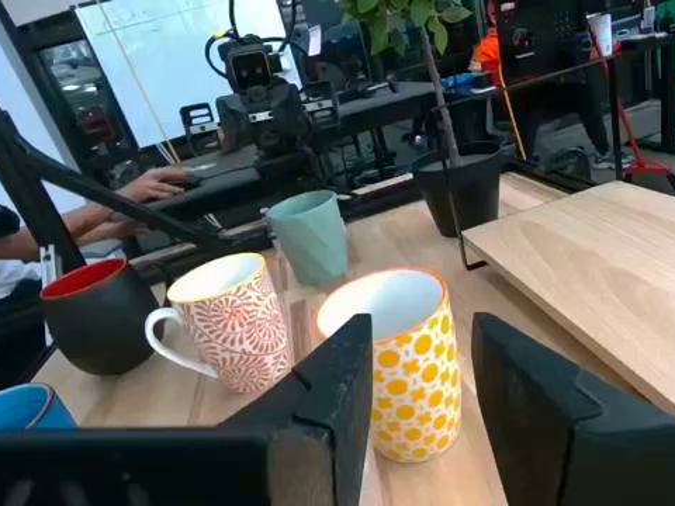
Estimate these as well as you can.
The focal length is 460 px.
<question>If someone denied that the leaf-patterned mug at (x=222, y=297) is nearer the camera than the teal mug at (x=307, y=224), would they be right or wrong?</question>
<answer>Wrong</answer>
<question>If a visual-servo error is the yellow-rimmed mug at (x=400, y=295)'s pixel position minus the leaf-patterned mug at (x=222, y=297)'s, does the x part of that error point right or left?</question>
<answer>Right</answer>
<question>A gripper starting at the camera moves straight at a fixed speed. Which of the leaf-patterned mug at (x=222, y=297) or the teal mug at (x=307, y=224) takes less time to reach?</question>
<answer>The leaf-patterned mug</answer>
<question>To slide the leaf-patterned mug at (x=222, y=297) away from the centre of the photo, which side of it should you push on, left or right?</question>
<answer>Right</answer>
